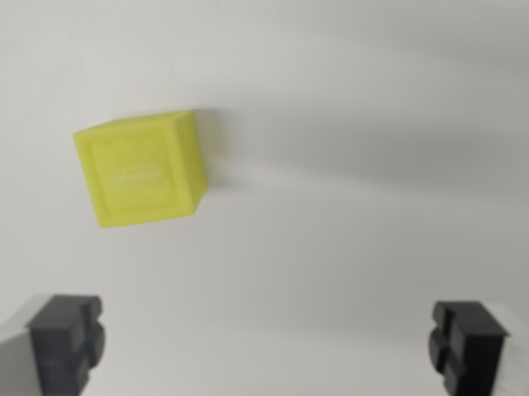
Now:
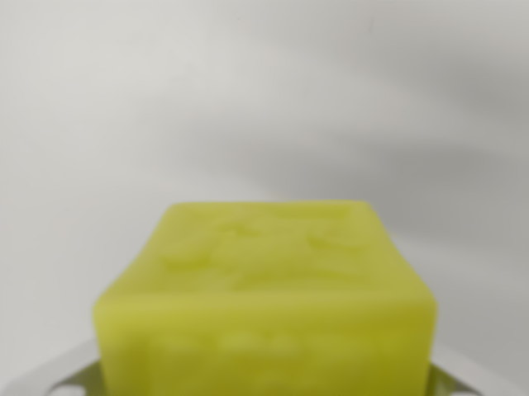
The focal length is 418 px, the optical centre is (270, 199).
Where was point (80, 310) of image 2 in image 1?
[10, 305]
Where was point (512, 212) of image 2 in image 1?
[389, 160]
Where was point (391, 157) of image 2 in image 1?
[265, 124]
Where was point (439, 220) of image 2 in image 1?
[323, 177]
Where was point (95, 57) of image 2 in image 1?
out of view
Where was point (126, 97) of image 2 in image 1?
[9, 101]
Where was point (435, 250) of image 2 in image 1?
[325, 206]
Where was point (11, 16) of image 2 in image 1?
out of view
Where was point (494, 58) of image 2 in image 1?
[340, 16]
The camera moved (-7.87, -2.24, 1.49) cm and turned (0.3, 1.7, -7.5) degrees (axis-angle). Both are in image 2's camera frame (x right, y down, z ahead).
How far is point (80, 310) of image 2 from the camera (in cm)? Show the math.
Same point in image 1: (10, 305)
Lens distortion: small
Without the rotation = (10, 305) rotated by (-0.3, -1.7, 7.5) degrees = (-20, 273)
Disparity in x = -20 - 80 = -100 px
Pixels from centre = -20 - 270 = -290 px
Depth = (focal length * move right - pixels from centre * move ahead) / disparity = (418 * (-7.87) - (-290) * 1.49) / (-100) = (-3289.66 - (-432.1)) / (-100) = -2857.56 / (-100) = 28.6 cm
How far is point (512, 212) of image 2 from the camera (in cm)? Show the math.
Same point in image 1: (389, 160)
Lens distortion: small
Without the rotation = (389, 160) rotated by (-0.3, -1.7, 7.5) degrees = (380, 177)
Disparity in x = 380 - 512 = -132 px
Pixels from centre = 380 - 270 = 110 px
Depth = (focal length * move right - pixels from centre * move ahead) / disparity = (418 * (-7.87) - 110 * 1.49) / (-132) = (-3289.66 - 163.9) / (-132) = -3453.56 / (-132) = 26.2 cm
